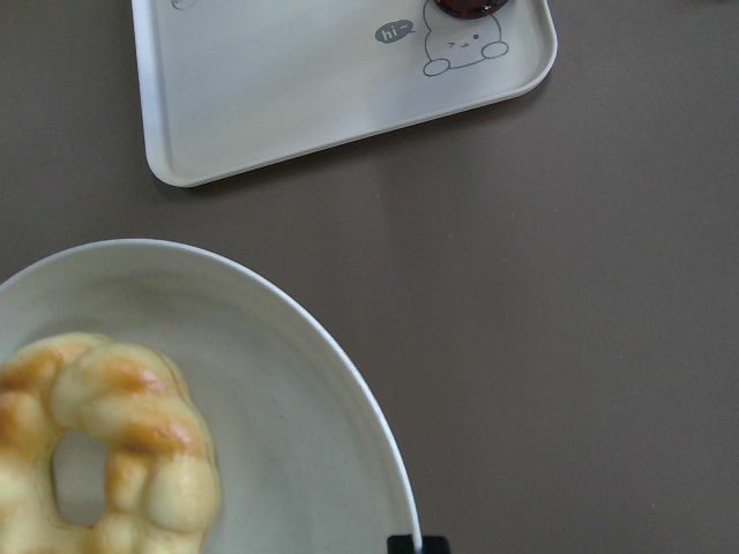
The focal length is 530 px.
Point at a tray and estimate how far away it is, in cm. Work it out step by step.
Pixel: (255, 83)
Opposite edges: (140, 93), (524, 93)
Size in pixels = 524 − 140 = 384 px
Physical size ≈ 29.4 cm
Depth = focal length × physical size ÷ size in pixels = 530 × 29.4 ÷ 384 = 40.6 cm
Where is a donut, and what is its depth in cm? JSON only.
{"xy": [98, 386], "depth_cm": 17.7}
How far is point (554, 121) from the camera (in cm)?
35.1
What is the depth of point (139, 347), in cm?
18.7
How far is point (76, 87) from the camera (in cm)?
45.4
